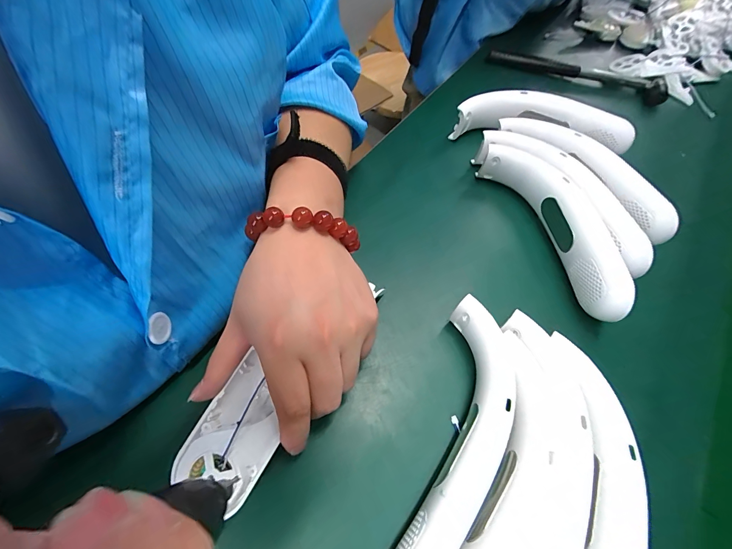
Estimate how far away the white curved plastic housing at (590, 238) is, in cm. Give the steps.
Edges: (491, 144), (627, 315)
Real size ~ 21.4 cm
Size in the image = sqrt((627 - 491)**2 + (315 - 144)**2) = 218 px
Focal length ~ 340 px
Depth = focal length * real size / size in the image = 340 * 21.4 / 218 = 33.4 cm
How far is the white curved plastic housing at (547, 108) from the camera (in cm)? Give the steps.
Edges: (457, 115), (635, 129)
Real size ~ 21.1 cm
Size in the image = sqrt((635 - 457)**2 + (129 - 115)**2) = 179 px
Depth = focal length * real size / size in the image = 340 * 21.1 / 179 = 40.1 cm
